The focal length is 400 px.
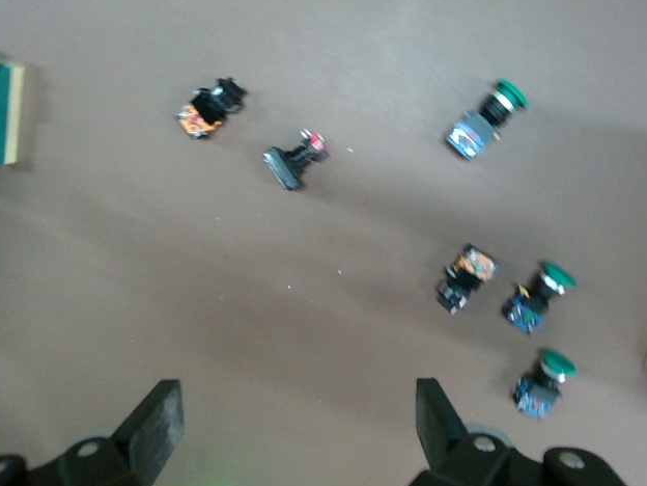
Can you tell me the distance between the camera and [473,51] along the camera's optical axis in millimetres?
405

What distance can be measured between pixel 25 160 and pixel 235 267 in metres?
0.307

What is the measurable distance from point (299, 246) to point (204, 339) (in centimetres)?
19.2

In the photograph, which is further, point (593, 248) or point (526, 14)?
point (593, 248)

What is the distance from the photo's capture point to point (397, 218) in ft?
1.517

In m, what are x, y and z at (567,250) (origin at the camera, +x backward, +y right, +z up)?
(-0.443, 0.272, -0.009)

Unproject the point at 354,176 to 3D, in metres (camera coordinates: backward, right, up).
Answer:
(-0.457, 0.035, 0.076)

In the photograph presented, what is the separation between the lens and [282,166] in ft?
1.425

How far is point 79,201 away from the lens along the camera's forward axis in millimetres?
520

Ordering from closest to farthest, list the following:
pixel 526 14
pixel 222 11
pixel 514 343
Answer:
pixel 526 14, pixel 222 11, pixel 514 343

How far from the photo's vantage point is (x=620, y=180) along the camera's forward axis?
416 millimetres

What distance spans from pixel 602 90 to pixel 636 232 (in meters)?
0.154

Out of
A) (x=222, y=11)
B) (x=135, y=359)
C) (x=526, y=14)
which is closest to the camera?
(x=526, y=14)

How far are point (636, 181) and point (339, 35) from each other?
34.5 cm

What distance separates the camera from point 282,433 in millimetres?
570

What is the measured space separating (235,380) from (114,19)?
471mm

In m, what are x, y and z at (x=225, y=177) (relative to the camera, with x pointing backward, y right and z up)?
(-0.480, -0.117, 0.079)

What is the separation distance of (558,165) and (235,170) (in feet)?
1.170

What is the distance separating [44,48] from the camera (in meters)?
0.471

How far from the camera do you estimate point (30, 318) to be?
1.915 ft

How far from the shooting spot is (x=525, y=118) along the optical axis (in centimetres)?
41.4

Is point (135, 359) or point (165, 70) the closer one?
point (165, 70)

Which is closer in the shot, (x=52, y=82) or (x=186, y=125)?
(x=186, y=125)
